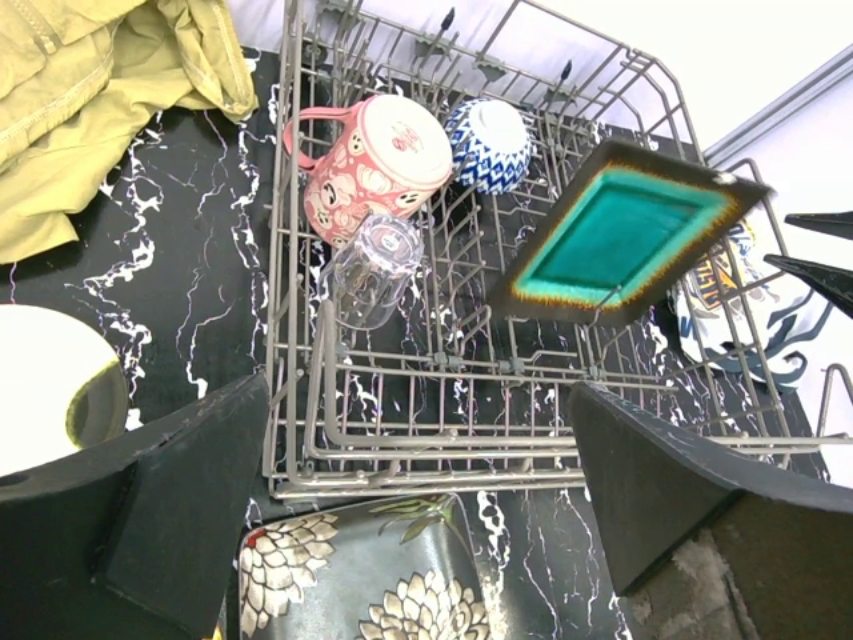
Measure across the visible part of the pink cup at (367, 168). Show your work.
Actual size ≈ 12.0 cm
Endpoints: (309, 180), (450, 153)
Size in pixels = √((450 - 309)² + (180 - 153)²) = 144 px
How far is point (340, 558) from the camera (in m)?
0.412
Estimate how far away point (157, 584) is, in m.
0.088
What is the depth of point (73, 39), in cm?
42.8
